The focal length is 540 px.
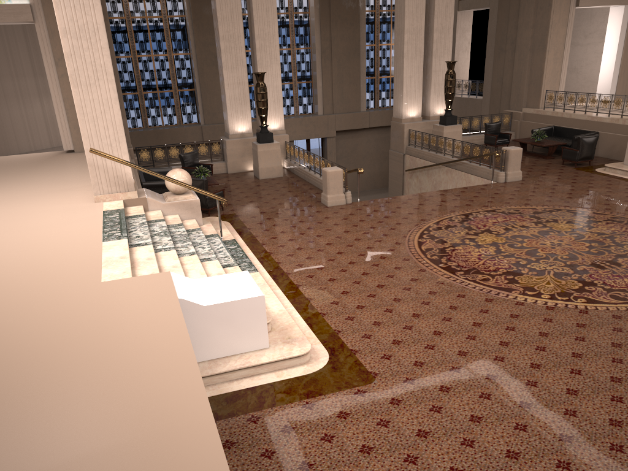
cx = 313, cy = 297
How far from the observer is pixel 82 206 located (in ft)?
30.7

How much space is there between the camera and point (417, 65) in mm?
17313

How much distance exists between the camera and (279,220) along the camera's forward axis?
11.5m

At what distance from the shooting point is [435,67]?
57.5ft

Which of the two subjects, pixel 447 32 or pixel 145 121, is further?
pixel 145 121

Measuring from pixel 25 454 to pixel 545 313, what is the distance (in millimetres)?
6089

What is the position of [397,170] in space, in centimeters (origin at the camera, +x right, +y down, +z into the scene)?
(285, -437, 1855)

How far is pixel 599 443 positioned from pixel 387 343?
2.51m

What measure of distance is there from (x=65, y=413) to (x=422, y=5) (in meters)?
16.9

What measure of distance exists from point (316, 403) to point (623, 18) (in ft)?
68.0

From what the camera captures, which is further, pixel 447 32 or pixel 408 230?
pixel 447 32

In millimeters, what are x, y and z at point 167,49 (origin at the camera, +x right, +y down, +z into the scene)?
(-5765, -9757, 21297)

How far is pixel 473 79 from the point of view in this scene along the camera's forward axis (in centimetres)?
2617

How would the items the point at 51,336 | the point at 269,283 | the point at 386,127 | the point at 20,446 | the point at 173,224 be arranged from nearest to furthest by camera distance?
the point at 20,446, the point at 51,336, the point at 269,283, the point at 173,224, the point at 386,127

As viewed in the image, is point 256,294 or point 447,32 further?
point 447,32

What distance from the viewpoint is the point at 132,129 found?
21.9m

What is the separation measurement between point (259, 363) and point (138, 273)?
2023mm

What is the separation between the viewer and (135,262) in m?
7.10

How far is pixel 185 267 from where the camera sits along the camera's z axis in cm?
753

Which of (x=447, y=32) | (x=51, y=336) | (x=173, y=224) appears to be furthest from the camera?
(x=447, y=32)

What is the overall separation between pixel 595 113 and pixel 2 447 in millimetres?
18338

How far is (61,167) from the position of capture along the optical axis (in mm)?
13057

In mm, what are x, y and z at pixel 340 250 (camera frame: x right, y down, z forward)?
(474, -836, 9608)
